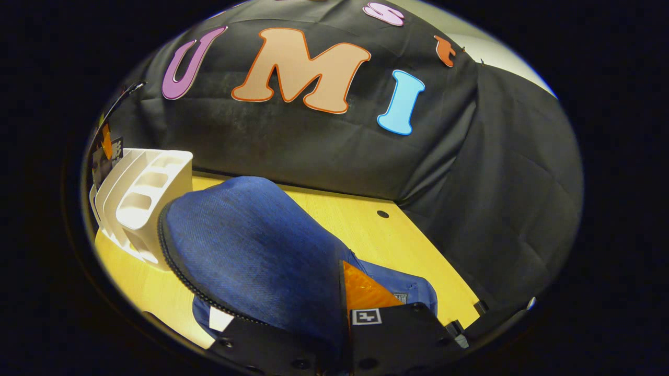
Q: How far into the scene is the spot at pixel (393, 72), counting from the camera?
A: About 433 millimetres from the camera.
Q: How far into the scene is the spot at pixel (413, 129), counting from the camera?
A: It's roughly 596 millimetres from the lens.
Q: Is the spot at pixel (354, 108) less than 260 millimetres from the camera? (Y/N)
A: N.
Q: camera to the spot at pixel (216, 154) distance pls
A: It's 445 millimetres away.
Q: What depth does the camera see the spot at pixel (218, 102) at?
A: Looks like 339 millimetres.
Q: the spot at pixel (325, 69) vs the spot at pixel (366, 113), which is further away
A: The spot at pixel (366, 113), by depth.
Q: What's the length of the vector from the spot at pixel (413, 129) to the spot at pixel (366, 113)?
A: The distance is about 227 millimetres.
